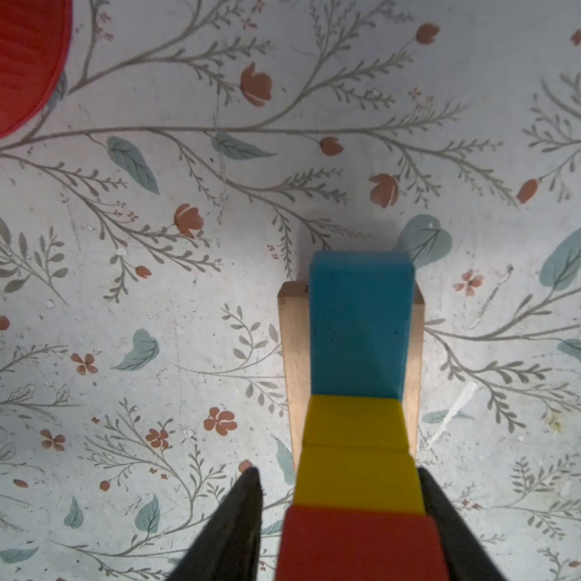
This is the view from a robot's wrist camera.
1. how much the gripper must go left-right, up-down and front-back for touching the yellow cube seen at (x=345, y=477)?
Right by 0.3 centimeters, up by 1.7 centimeters, back by 1.0 centimeters
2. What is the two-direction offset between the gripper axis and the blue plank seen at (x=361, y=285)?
Right by 0.8 centimeters, up by 4.7 centimeters
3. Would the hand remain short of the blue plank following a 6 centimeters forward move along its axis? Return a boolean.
False
